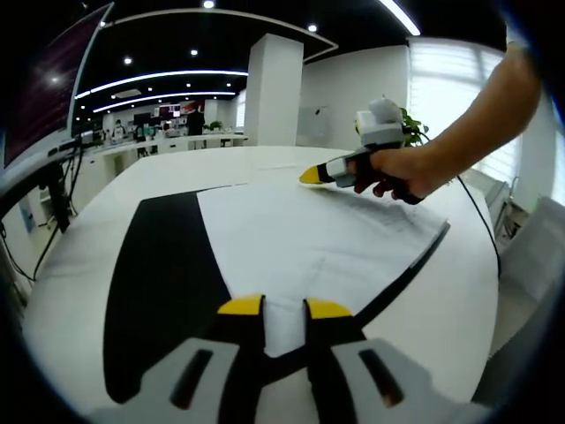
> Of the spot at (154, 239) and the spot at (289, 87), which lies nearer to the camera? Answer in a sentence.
The spot at (154, 239) is the nearer one.
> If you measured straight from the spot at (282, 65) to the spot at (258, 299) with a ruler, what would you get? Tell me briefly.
Around 3.227 metres.
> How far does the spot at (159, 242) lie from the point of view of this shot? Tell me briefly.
Close to 0.168 metres.
